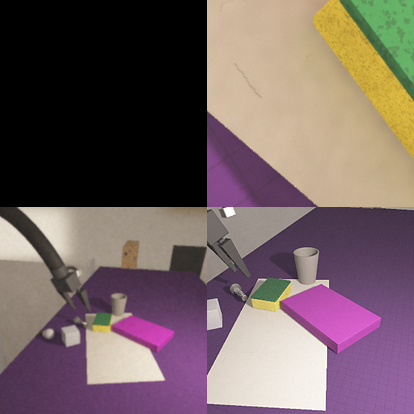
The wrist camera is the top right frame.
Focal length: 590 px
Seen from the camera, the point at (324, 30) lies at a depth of 21 centimeters.
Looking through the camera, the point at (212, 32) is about 20 centimeters away.
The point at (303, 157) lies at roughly 21 centimeters from the camera.
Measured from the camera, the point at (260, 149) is 20 centimeters away.
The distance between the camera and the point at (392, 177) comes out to 21 centimeters.
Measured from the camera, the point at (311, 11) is 21 centimeters away.
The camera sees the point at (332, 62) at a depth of 21 centimeters.
